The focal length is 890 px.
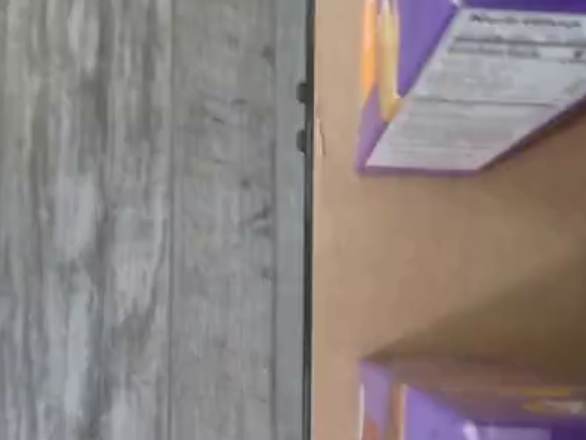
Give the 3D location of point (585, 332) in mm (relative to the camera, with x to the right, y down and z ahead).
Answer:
(113, 43, 342)

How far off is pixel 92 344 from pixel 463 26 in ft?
0.942

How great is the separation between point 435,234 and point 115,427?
0.170 meters

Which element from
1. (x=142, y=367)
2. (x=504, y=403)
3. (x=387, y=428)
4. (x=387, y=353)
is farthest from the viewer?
(x=142, y=367)

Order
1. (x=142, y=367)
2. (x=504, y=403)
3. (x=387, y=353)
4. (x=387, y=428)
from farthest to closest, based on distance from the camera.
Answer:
(x=142, y=367) > (x=387, y=353) > (x=387, y=428) > (x=504, y=403)

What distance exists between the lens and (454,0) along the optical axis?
0.154 m

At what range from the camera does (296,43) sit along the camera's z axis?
423mm

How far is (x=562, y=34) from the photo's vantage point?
16.6cm

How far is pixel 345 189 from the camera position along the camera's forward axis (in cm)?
34.8

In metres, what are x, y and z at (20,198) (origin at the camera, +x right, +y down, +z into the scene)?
(-0.122, -0.009, 0.413)

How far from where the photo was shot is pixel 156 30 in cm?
42.2

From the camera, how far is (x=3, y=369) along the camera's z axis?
0.405 meters

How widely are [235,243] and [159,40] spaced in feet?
0.327

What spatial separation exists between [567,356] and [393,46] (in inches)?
6.72

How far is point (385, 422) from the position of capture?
247 mm

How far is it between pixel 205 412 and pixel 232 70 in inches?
6.20

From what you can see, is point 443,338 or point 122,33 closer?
point 443,338

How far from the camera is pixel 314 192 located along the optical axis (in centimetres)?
34.9

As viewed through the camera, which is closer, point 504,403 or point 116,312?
point 504,403

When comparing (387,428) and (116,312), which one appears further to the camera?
(116,312)

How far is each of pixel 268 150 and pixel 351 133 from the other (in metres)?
0.076

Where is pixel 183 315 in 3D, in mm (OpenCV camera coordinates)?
(-50, 44, 409)

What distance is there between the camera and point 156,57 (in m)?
0.421
